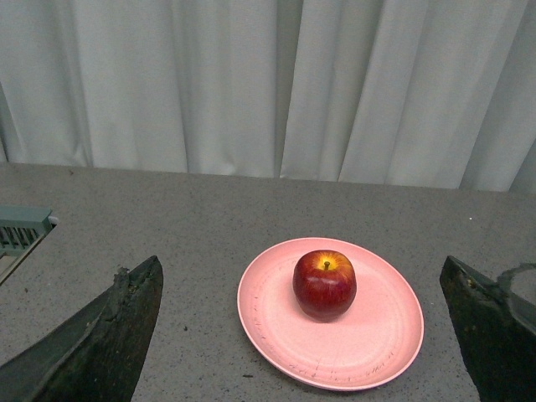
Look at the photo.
offset from gripper axis to the apple: 0.054 m to the right / 0.199 m down.
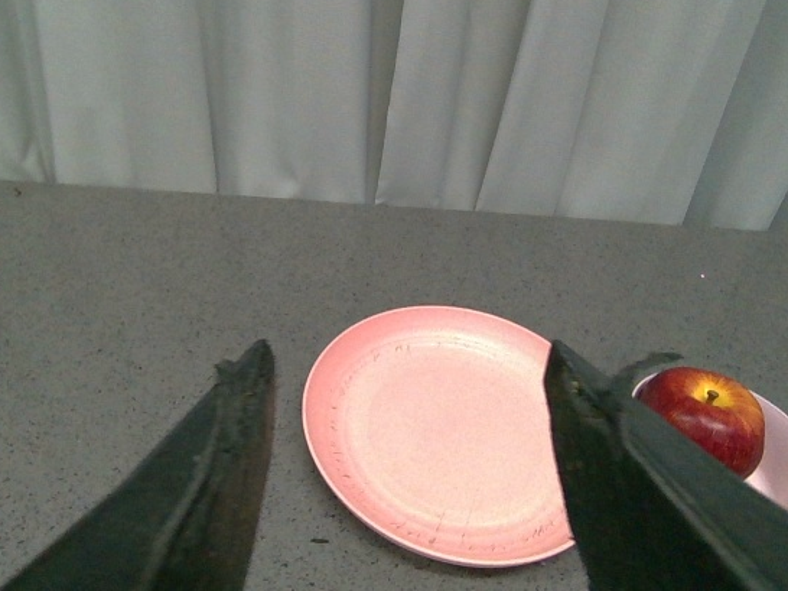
offset from gripper axis to the bowl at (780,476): 0.288 m to the right / 0.263 m down.
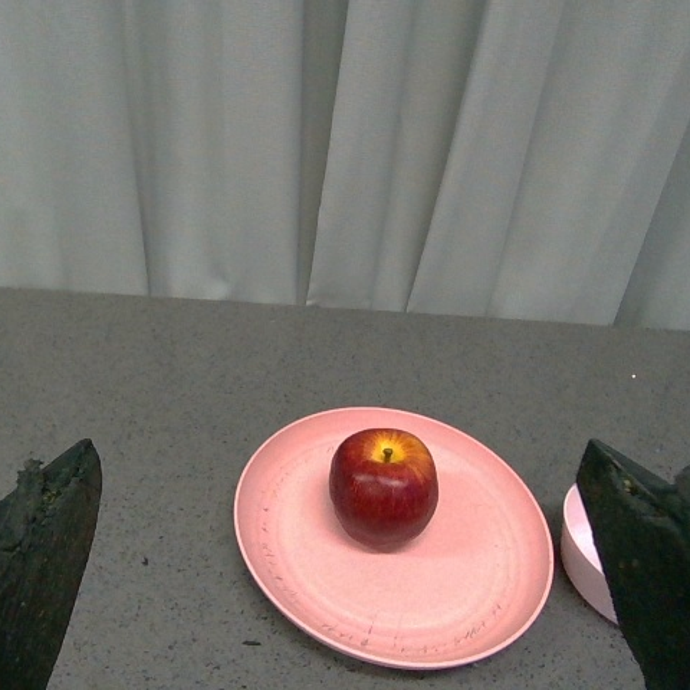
offset from gripper axis to the apple: 0.059 m to the right / 0.193 m down.
